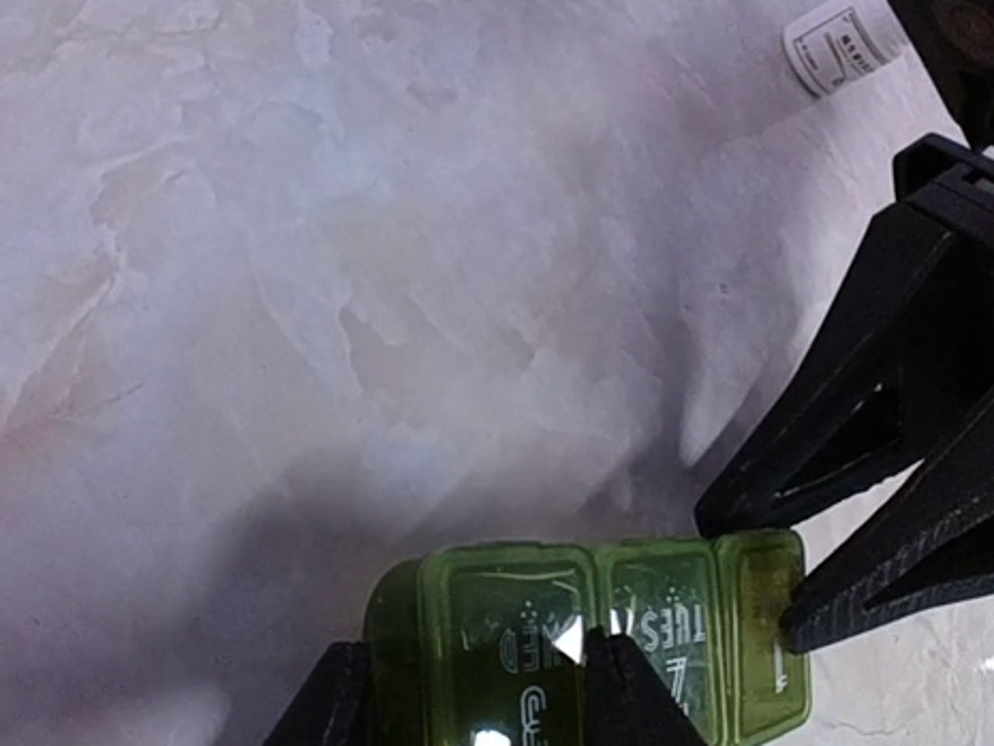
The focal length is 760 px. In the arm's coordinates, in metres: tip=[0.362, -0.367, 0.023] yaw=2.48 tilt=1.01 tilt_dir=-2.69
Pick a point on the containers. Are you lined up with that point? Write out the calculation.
Containers: pixel (663, 620)
Where the gripper would land if it went straight down: (477, 669)
Offset right in the picture ~ 0.030 m
Offset up in the picture ~ 0.004 m
Picture right, in the arm's axes = (cos(yaw), sin(yaw)) = (cos(2.48), sin(2.48)) = (-0.789, 0.614)
Picture up, in the arm's axes = (-sin(yaw), cos(yaw)) = (-0.614, -0.789)
Move = offset right * picture right + offset up * picture up = 0.030 * (-0.789, 0.614) + 0.004 * (-0.614, -0.789) = (-0.026, 0.015) m
Target = tip + move = (0.362, -0.367) + (-0.026, 0.015) = (0.336, -0.352) m
Distance to move = sqrt((-0.026)**2 + 0.015**2) = 0.030 m
Lined up (within 0.02 m)? 0.030 >= 0.02, so no
